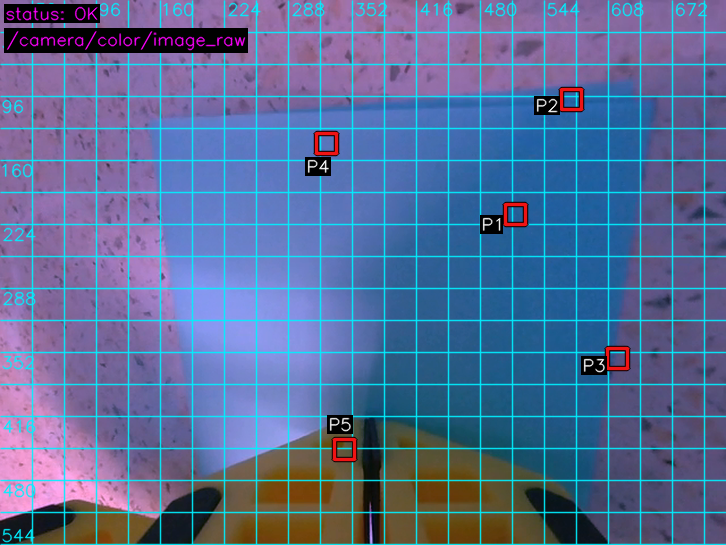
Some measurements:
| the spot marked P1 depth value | 6.9 centimeters |
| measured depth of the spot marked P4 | 8.3 centimeters |
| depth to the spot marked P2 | 6.3 centimeters |
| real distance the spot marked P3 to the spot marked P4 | 6.1 centimeters |
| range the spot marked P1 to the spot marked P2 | 1.8 centimeters |
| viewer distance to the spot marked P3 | 6.8 centimeters |
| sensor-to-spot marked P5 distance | 7.5 centimeters |
